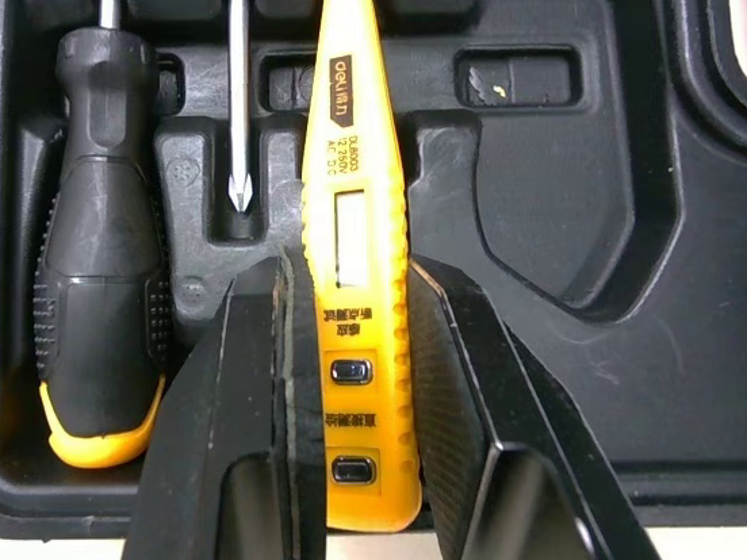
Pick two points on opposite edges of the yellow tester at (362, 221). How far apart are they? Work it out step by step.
Actual span ~ 1.8 cm
Endpoints: (304, 225), (405, 219)
Span in pixels = sqrt((405 - 304)**2 + (225 - 219)**2) = 101 px
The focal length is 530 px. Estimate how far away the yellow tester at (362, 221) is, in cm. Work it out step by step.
Distance = focal length * actual span / span in pixels = 530 * 1.8 / 101 = 9.4 cm
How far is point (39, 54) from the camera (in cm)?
10.9
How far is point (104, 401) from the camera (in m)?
0.094
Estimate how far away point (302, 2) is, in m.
0.109
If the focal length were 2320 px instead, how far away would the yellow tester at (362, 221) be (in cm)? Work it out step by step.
Distance = focal length * actual span / span in pixels = 2320 * 1.8 / 101 = 41.3 cm
